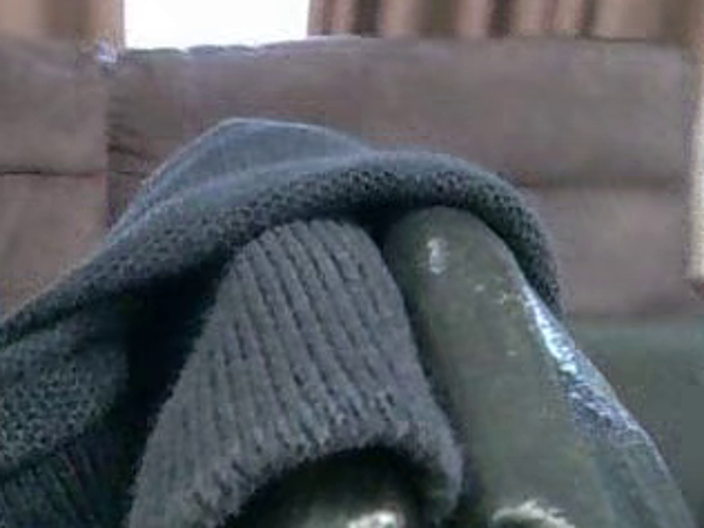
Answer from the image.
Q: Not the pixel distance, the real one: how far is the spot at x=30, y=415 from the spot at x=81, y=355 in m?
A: Roughly 0.007 m in a straight line.
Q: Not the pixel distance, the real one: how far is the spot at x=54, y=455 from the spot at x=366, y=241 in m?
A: Roughly 0.033 m in a straight line.
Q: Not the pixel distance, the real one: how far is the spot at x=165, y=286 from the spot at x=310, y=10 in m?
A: Roughly 1.395 m in a straight line.
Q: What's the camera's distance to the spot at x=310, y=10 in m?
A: The depth is 1.413 m.
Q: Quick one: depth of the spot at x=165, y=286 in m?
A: 0.077 m from the camera.
